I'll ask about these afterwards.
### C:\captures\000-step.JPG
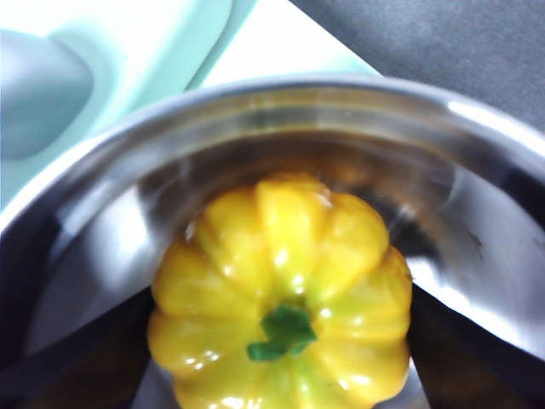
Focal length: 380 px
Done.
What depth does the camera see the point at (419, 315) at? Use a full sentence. The distance from the camera to the point at (419, 315) is 10 cm.
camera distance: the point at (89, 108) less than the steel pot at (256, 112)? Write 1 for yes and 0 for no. 0
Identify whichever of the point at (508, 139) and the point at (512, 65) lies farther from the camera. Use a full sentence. Of the pair the point at (508, 139) and the point at (512, 65), the one farther out is the point at (512, 65).
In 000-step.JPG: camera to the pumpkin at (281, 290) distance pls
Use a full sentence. The depth at the pumpkin at (281, 290) is 10 cm.
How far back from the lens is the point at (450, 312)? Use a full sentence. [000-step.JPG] The point at (450, 312) sits 10 cm from the camera.
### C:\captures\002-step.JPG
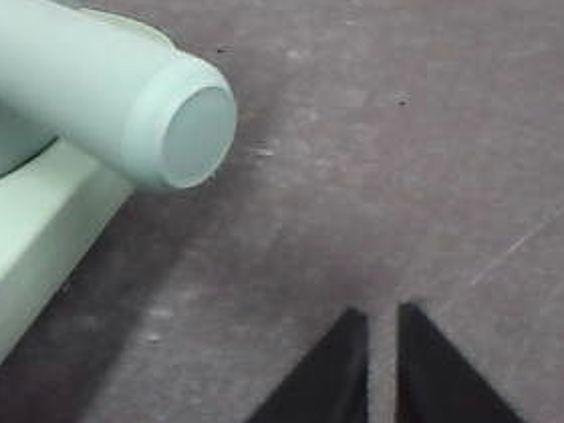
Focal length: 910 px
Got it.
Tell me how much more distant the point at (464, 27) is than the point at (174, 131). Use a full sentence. With the point at (174, 131) set to zero depth, the point at (464, 27) sits at 32 cm.
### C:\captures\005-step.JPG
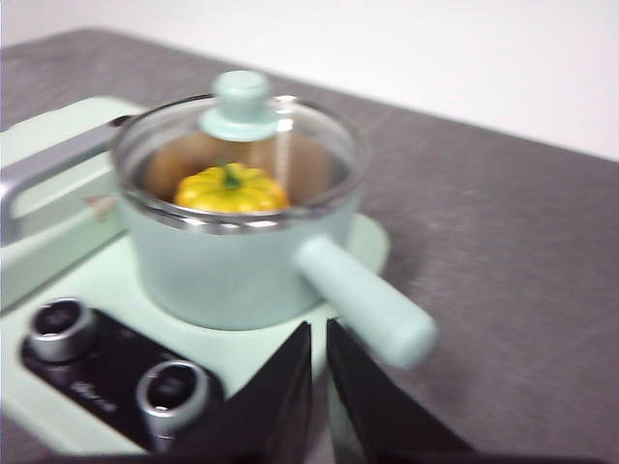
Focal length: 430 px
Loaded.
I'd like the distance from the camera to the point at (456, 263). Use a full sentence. In this image, the depth of the point at (456, 263) is roughly 43 cm.
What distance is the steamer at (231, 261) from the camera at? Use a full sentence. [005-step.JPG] The camera's distance to the steamer at (231, 261) comes out to 24 cm.
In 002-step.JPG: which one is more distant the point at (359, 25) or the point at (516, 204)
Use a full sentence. Of the point at (359, 25) and the point at (516, 204), the more remote from the camera is the point at (359, 25).
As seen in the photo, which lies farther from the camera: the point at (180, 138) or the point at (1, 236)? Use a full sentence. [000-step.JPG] Between the point at (180, 138) and the point at (1, 236), the more distant from the lens is the point at (180, 138).
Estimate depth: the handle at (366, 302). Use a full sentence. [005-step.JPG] The distance from the camera to the handle at (366, 302) is 22 cm.
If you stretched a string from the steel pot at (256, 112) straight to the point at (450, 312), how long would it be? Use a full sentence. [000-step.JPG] The steel pot at (256, 112) and the point at (450, 312) are 7 cm apart.
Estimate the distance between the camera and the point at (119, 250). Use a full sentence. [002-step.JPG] Seen from the camera, the point at (119, 250) lies at a depth of 35 cm.
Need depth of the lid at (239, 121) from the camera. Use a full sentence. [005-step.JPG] The z-distance from the camera to the lid at (239, 121) is 26 cm.
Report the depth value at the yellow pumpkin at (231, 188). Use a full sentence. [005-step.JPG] The yellow pumpkin at (231, 188) has a depth from the camera of 31 cm.
